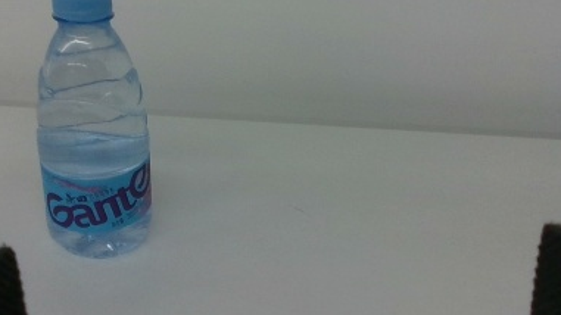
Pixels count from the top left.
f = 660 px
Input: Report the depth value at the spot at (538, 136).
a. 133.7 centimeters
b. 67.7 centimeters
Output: b. 67.7 centimeters
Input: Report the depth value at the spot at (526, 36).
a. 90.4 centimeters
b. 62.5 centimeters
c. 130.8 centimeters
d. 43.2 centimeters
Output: b. 62.5 centimeters
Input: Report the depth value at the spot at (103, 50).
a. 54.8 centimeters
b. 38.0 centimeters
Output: b. 38.0 centimeters
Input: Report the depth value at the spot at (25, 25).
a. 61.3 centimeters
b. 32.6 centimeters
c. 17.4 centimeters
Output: a. 61.3 centimeters
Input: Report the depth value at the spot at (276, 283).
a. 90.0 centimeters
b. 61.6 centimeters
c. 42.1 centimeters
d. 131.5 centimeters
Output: c. 42.1 centimeters
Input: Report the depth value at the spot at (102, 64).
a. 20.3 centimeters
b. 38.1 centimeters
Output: b. 38.1 centimeters
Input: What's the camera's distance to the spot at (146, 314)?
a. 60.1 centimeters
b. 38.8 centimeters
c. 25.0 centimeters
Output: b. 38.8 centimeters
